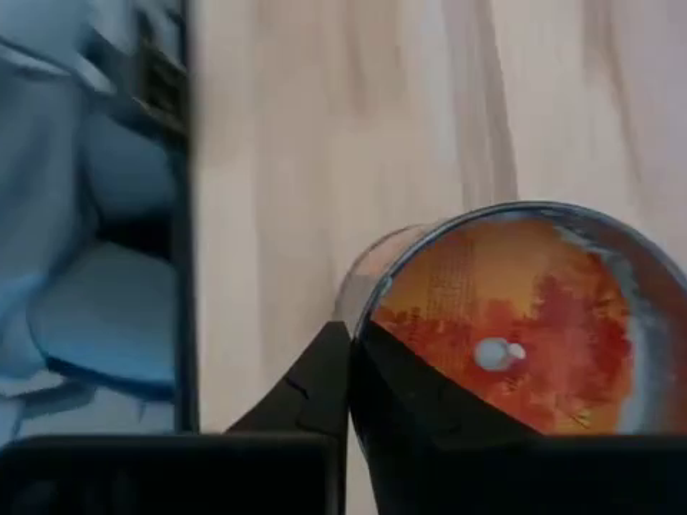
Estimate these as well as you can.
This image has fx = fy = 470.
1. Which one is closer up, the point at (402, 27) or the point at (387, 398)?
point at (387, 398)
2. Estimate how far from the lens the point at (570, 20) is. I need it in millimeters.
214
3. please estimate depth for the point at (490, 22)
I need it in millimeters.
226
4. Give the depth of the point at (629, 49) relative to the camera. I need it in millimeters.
205
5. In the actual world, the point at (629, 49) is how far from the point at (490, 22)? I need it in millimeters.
60
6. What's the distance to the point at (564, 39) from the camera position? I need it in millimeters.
214
